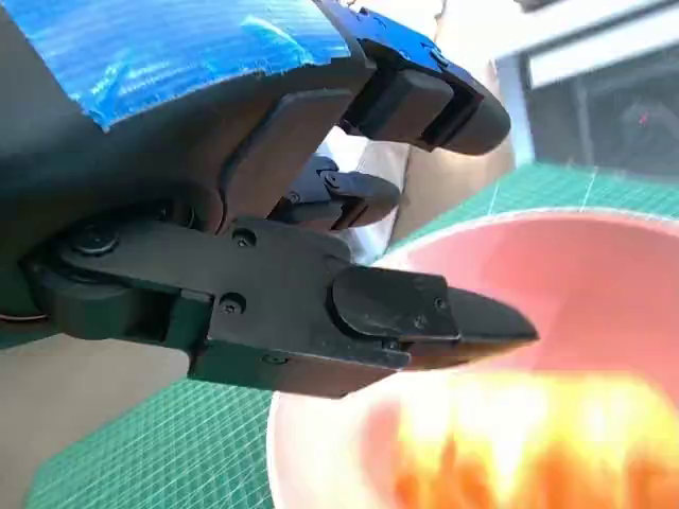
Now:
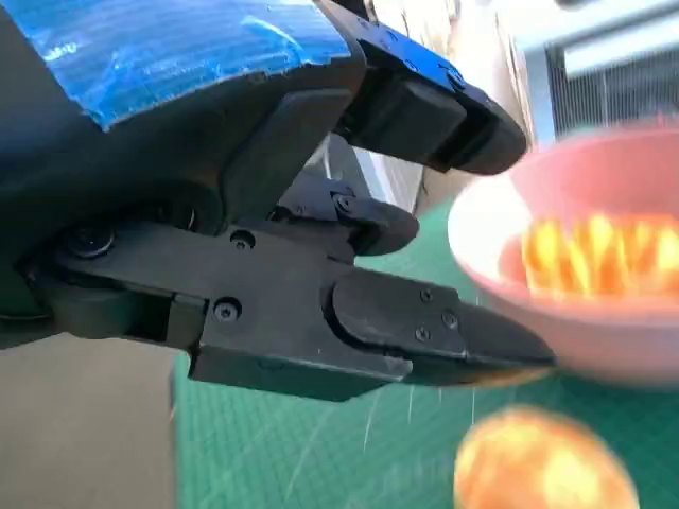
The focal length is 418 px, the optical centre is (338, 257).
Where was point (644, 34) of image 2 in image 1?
[618, 36]
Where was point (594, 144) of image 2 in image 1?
[508, 220]
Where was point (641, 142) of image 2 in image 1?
[564, 222]
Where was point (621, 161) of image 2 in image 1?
[542, 243]
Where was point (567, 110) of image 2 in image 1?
[541, 119]
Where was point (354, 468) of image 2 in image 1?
out of view
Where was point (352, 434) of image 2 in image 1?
out of view
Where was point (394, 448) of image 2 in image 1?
out of view
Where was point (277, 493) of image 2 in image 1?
out of view
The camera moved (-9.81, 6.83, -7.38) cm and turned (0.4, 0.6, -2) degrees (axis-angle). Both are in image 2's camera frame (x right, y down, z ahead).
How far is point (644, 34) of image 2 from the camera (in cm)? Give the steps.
Match in image 1: (618, 36)
Lens distortion: small
With the camera's turn undone = (618, 36) rotated by (-0.4, -0.6, 2) degrees = (618, 51)
Parallax in x = 618 - 644 = -26 px
Pixels from centre = 618 - 338 = 280 px
Depth = (focal length * move right - pixels from centre * move ahead) / parallax = (418 * (-9.81) - 280 * (-7.38)) / (-26) = (-4100.58 - (-2066.4)) / (-26) = -2034.18 / (-26) = 78.2 cm
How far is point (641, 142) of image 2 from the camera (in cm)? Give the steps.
Match in image 1: (564, 222)
Lens distortion: small
With the camera's turn undone = (564, 222) rotated by (-0.4, -0.6, 2) degrees = (559, 233)
Parallax in y = 233 - 142 = 91 px
Pixels from centre = 233 - 257 = -24 px
Depth = (focal length * move down - pixels from centre * move ahead) / parallax = (418 * 6.83 - (-24) * (-7.38)) / 91 = (2854.94 - 177.12) / 91 = 2677.82 / 91 = 29.4 cm
